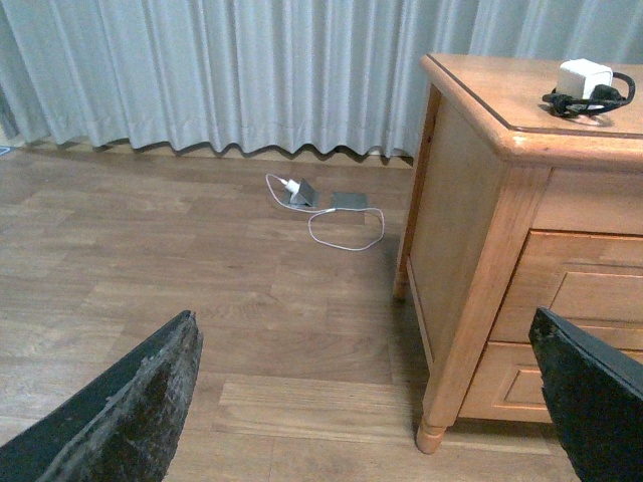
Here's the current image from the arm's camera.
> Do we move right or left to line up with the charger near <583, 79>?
Right
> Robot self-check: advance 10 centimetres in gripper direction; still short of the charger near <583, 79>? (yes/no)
Yes
